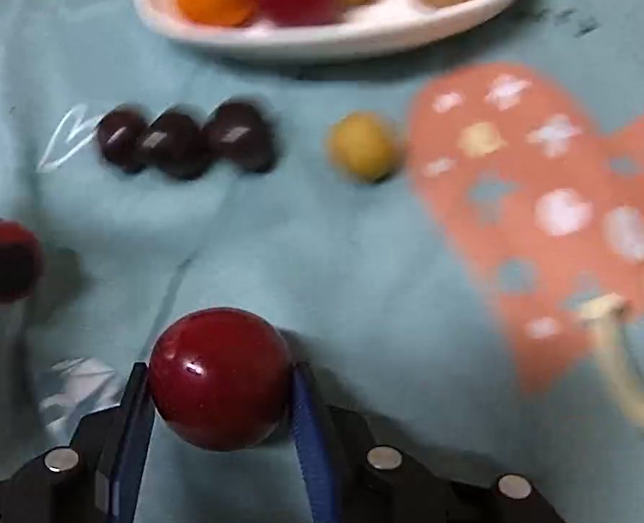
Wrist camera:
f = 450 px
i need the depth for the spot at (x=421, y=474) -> 7.7 centimeters.
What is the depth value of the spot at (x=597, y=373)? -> 11.9 centimeters.
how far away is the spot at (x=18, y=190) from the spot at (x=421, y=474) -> 24.1 centimeters.
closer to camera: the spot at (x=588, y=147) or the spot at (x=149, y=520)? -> The spot at (x=149, y=520).
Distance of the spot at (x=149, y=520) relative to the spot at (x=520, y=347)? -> 13.1 centimeters.
